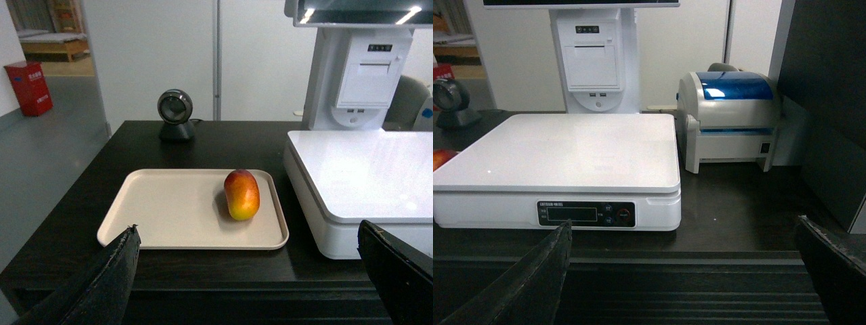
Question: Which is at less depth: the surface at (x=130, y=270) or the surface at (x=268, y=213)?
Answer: Going with the surface at (x=130, y=270).

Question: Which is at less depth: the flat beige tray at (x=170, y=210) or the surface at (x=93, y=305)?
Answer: Going with the surface at (x=93, y=305).

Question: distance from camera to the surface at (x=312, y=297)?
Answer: The depth is 369 millimetres.

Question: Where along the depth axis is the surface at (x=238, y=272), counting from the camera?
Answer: Somewhere near 384 millimetres.

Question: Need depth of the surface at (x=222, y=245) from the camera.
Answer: About 411 millimetres from the camera.

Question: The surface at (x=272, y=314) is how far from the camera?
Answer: 382 millimetres.

